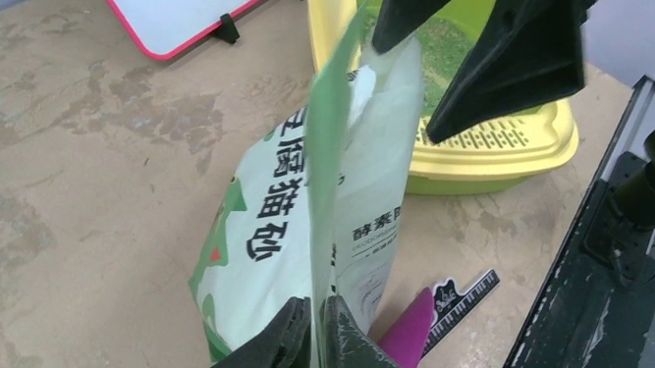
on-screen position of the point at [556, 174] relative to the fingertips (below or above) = above
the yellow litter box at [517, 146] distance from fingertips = 34 centimetres
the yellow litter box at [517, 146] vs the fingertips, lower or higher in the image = higher
